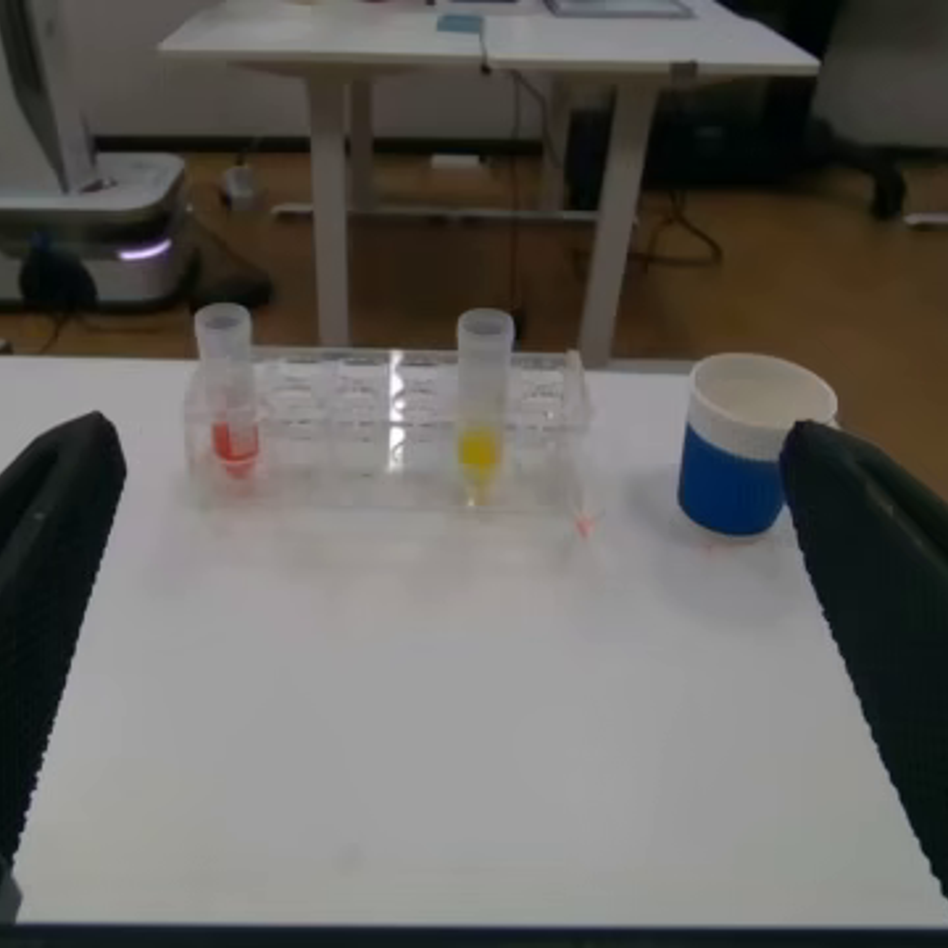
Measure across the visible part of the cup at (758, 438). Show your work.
True size ≈ 10.5 cm
Opposite edges: (745, 535), (770, 355)
Size in the image = sqrt((770 - 745)^2 + (535 - 355)^2) = 182 px
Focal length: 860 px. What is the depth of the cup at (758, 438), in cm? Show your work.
Distance from the camera = focal length * true size / size in the image = 860 * 10.5 / 182 = 49.6 cm
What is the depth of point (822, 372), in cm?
202.5
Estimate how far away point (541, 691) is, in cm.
42.4
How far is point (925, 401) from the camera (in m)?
1.924
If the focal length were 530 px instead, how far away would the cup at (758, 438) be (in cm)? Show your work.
Distance from the camera = focal length * true size / size in the image = 530 * 10.5 / 182 = 30.6 cm
